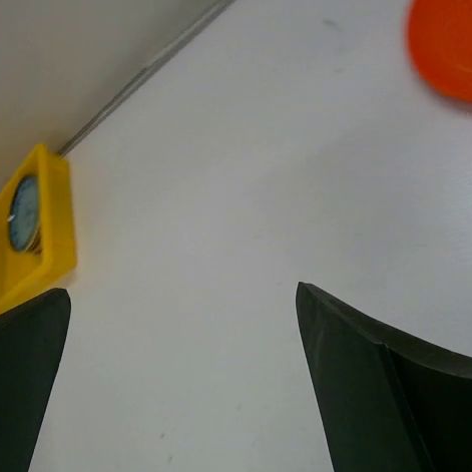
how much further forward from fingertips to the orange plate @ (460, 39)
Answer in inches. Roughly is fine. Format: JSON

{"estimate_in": 8}

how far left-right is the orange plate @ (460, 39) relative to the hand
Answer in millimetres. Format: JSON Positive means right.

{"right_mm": 197}

